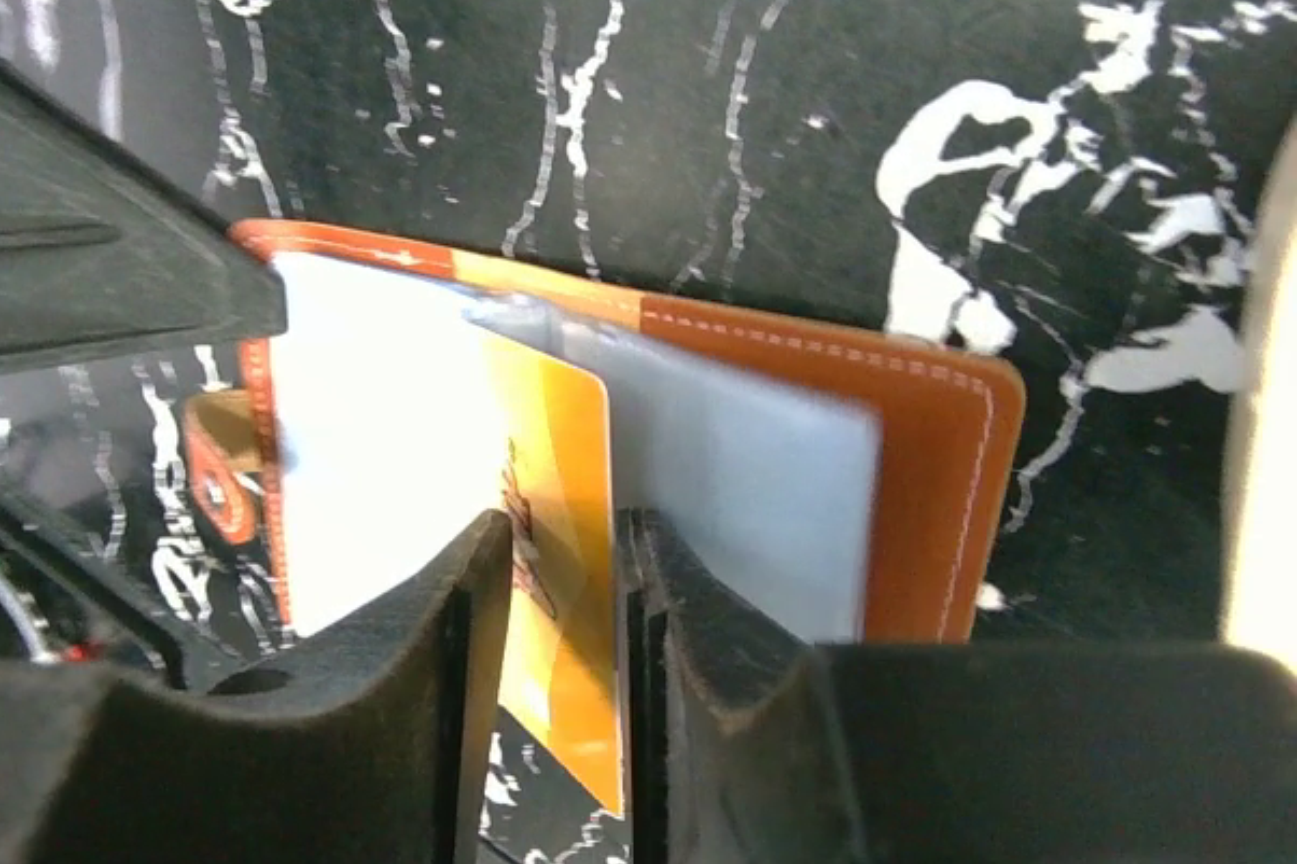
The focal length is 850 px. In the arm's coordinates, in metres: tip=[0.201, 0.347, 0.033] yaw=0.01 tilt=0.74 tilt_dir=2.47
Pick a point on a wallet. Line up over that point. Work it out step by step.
Wallet: at (826, 462)
Spot straight below the gripper: (563, 523)
Gap right in the picture ≈ 0.042 m
Gap up in the picture ≈ 0.023 m
Picture right, in the arm's axes = (cos(yaw), sin(yaw)) = (cos(0.01), sin(0.01)) = (1.000, 0.010)
Picture up, in the arm's axes = (-sin(yaw), cos(yaw)) = (-0.010, 1.000)
Move = gap right × picture right + gap up × picture up = 0.042 × (1.000, 0.010) + 0.023 × (-0.010, 1.000) = (0.042, 0.023) m
Goal = tip + move = (0.201, 0.347) + (0.042, 0.023) = (0.243, 0.370) m
Length of the move = √(0.042² + 0.023²) = 0.048 m
Lined up before moving (within 0.02 m)? 0.048 ≥ 0.02, so no
